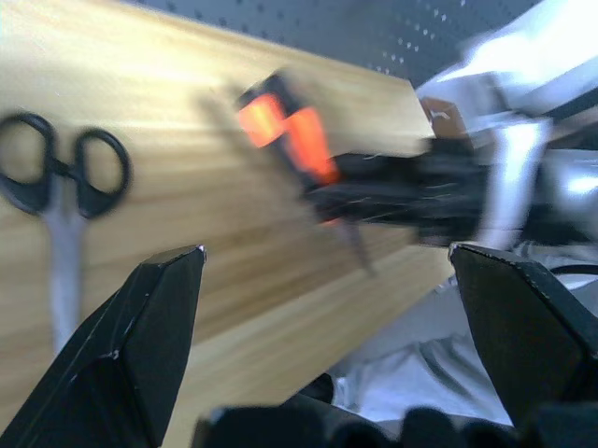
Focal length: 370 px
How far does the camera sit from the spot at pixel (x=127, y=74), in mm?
256mm
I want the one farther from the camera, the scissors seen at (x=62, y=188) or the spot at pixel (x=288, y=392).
the spot at pixel (x=288, y=392)
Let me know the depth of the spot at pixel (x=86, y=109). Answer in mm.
229mm
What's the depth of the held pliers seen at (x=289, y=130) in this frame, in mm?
246mm
